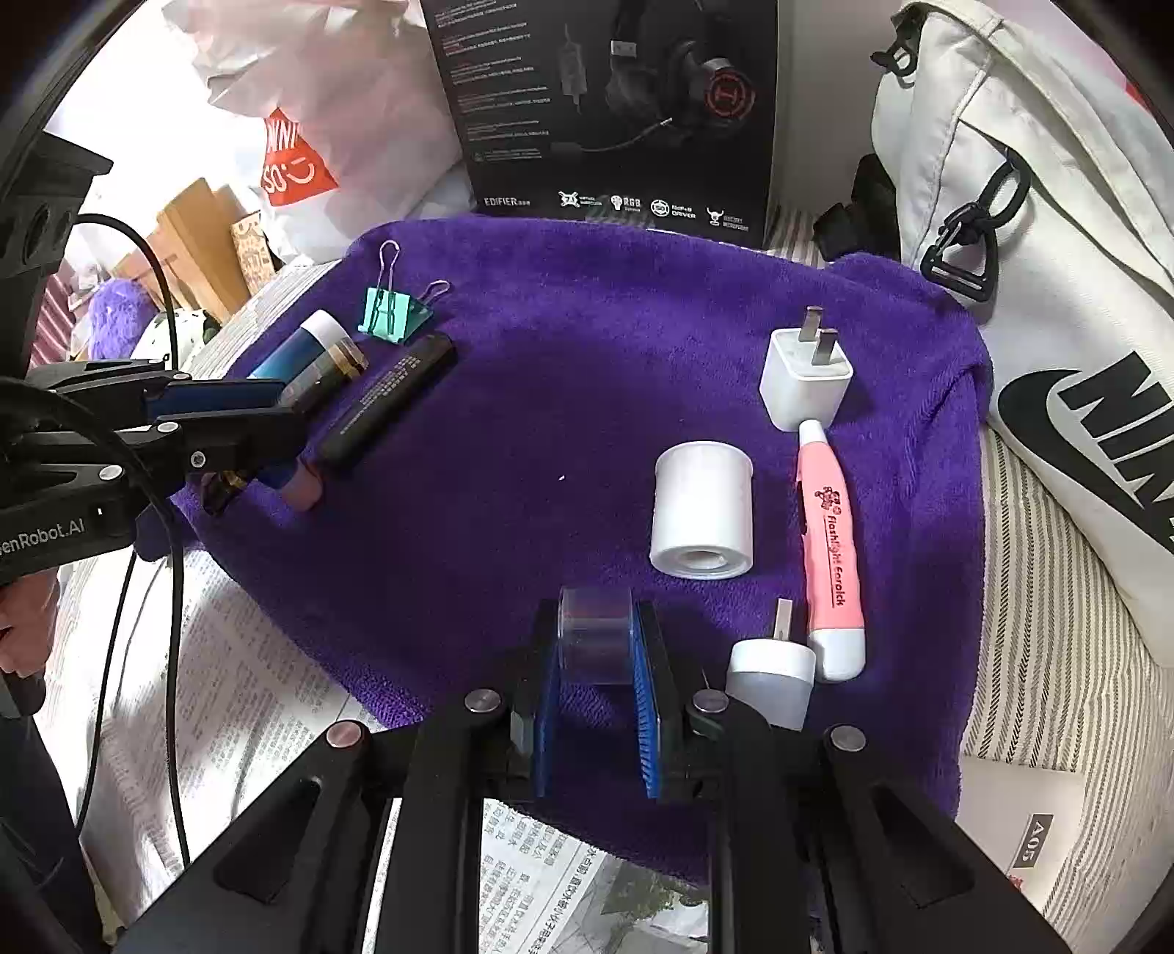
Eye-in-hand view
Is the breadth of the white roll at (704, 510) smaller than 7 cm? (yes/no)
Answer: Yes.
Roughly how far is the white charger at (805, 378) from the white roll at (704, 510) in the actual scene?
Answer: Close to 6.2 cm.
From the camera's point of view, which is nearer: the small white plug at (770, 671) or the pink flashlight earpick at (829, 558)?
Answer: the small white plug
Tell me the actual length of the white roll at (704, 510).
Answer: I'd say 4.0 cm.
